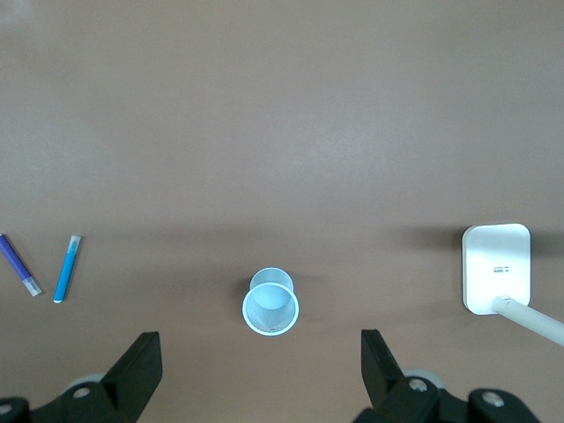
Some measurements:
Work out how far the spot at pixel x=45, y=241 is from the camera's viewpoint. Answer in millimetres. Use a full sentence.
In this image, the depth of the spot at pixel x=45, y=241 is roughly 633 millimetres.
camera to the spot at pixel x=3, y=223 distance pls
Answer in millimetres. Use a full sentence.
The spot at pixel x=3, y=223 appears at a camera distance of 629 millimetres.
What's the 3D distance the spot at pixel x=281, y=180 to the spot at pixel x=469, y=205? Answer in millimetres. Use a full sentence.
Measured point to point, the spot at pixel x=281, y=180 and the spot at pixel x=469, y=205 are 352 millimetres apart.
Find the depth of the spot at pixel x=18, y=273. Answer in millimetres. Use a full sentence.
The distance between the lens and the spot at pixel x=18, y=273 is 628 millimetres.
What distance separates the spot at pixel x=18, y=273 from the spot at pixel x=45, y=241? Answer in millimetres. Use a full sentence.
The vector from the spot at pixel x=18, y=273 to the spot at pixel x=45, y=241 has a length of 77 millimetres.
